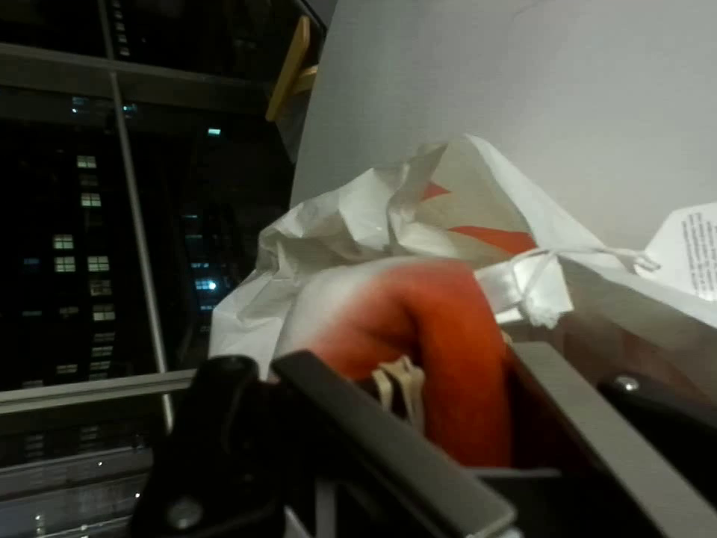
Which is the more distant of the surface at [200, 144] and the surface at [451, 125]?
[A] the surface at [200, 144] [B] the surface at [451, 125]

A

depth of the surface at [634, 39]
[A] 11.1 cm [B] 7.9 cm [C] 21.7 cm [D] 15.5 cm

C

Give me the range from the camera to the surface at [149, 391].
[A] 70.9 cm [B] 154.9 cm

B

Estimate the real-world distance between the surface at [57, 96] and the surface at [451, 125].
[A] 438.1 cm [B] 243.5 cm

B

